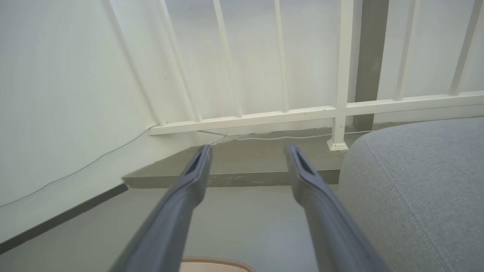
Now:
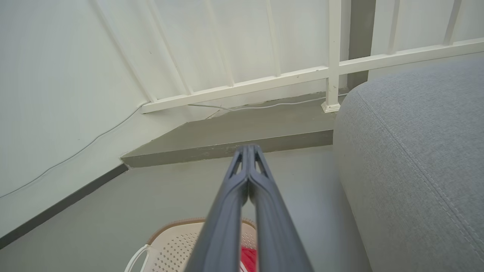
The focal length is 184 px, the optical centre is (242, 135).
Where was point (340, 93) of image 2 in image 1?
[346, 132]
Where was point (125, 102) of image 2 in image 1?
[135, 123]
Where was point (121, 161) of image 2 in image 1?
[122, 181]
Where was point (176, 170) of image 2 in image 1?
hidden
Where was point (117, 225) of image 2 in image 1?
[109, 250]
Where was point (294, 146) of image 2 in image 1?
hidden
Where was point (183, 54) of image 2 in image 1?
[196, 82]
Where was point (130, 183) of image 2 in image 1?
[128, 205]
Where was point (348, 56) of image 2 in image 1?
[355, 98]
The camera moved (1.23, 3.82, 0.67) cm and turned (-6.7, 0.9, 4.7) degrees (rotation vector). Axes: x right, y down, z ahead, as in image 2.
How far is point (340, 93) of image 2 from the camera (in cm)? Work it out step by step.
In image 1: (346, 132)
Lens distortion: small
With the camera's turn undone = (346, 132) rotated by (6.7, -0.9, -4.7) degrees = (342, 102)
Shift in y = 102 - 93 = 9 px, too small to triangulate
Depth by eye ≈ 85.6 cm
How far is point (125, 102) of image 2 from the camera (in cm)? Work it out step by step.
In image 1: (135, 123)
Lens distortion: small
With the camera's turn undone = (135, 123) rotated by (6.7, -0.9, -4.7) degrees = (128, 110)
Shift in y = 110 - 102 = 8 px, too small to triangulate
Depth by eye ≈ 82.3 cm
